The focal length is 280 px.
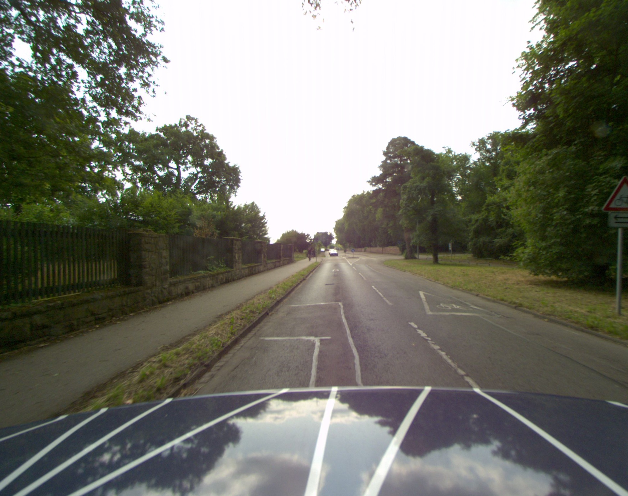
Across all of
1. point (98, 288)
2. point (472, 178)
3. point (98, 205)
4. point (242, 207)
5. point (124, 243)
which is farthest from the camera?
point (472, 178)

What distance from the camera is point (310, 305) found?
858cm

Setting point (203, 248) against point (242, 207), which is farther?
point (242, 207)

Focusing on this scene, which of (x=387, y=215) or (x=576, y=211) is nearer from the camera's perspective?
(x=576, y=211)

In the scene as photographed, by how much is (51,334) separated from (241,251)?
31.7 ft

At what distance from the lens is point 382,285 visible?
40.0ft

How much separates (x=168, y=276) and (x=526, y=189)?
41.3ft

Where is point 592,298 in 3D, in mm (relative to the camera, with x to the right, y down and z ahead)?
(8087, 1470, 7359)

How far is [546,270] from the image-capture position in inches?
344

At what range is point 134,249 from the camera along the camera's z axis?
7053 mm

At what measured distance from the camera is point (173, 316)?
7.09 m

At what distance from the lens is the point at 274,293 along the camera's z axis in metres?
10.3

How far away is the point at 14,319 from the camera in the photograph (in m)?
4.57

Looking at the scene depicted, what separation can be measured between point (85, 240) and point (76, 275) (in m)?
0.72

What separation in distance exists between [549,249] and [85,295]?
12.6 metres

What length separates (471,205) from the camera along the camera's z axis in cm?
5916

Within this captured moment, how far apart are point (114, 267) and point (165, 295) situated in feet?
5.46

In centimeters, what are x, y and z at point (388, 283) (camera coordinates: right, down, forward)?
(365, 171, 1307)

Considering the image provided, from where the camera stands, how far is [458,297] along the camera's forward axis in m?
9.56

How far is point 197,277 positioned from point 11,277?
5551 millimetres

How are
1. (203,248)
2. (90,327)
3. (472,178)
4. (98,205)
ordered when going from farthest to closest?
(472,178)
(98,205)
(203,248)
(90,327)

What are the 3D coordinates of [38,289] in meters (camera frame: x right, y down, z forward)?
(-4.64, 0.71, 5.06)
